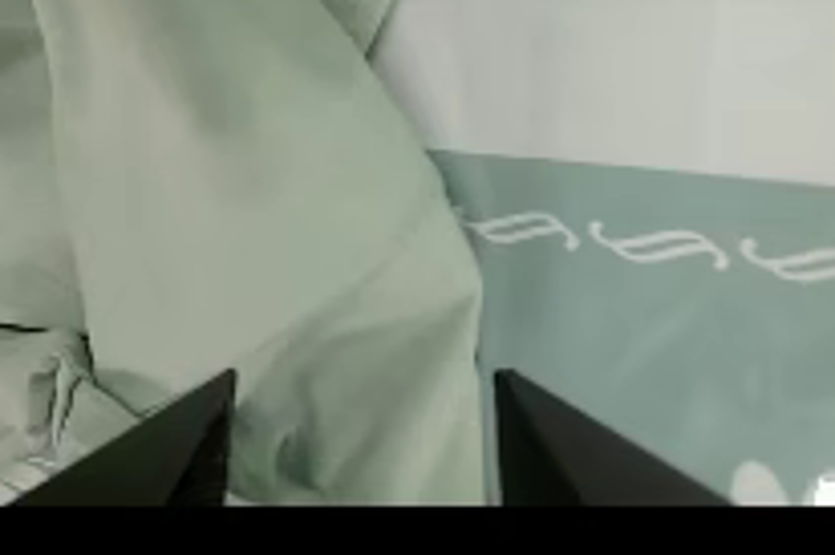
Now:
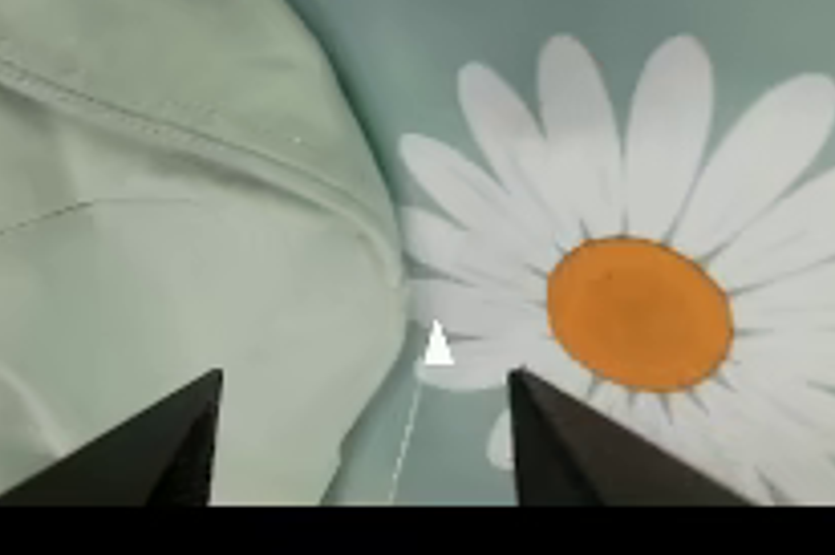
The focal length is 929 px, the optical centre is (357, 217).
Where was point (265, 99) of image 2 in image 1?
hidden
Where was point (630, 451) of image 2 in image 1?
on the gripper
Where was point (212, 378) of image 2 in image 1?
on the gripper
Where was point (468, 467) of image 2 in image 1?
out of view
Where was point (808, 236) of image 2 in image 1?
out of view
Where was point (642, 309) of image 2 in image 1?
out of view
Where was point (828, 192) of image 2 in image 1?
out of view
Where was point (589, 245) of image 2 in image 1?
out of view
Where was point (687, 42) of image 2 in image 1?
out of view
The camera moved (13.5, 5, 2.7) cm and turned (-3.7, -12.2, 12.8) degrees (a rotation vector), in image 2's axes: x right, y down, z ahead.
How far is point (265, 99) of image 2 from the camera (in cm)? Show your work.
In image 1: hidden, so can't triangulate
Estimated depth ≈ 22.3 cm
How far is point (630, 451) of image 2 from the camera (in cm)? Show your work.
In image 1: it moves with the camera, so can't triangulate
Estimated depth ≈ 15.1 cm
